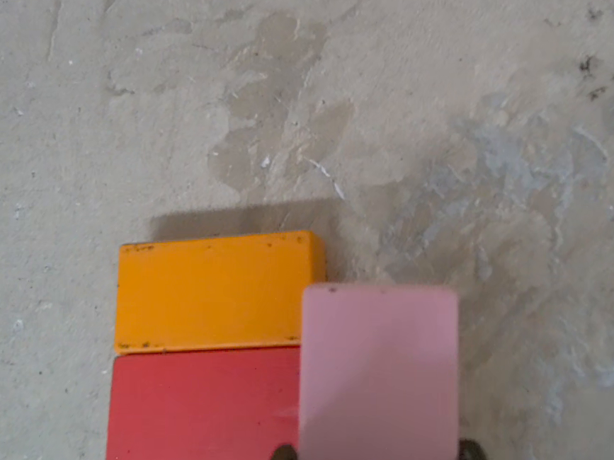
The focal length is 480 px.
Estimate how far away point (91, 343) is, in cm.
14.9
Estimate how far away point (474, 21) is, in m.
0.149
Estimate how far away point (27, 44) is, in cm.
17.6
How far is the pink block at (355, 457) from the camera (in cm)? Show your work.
Real size ≈ 2.7 cm
Opposite edges: (299, 457), (456, 458)
Apparent size = √((456 - 299)² + (458 - 457)²) = 157 px
Distance = focal length × real size / apparent size = 480 × 2.7 / 157 = 8.3 cm
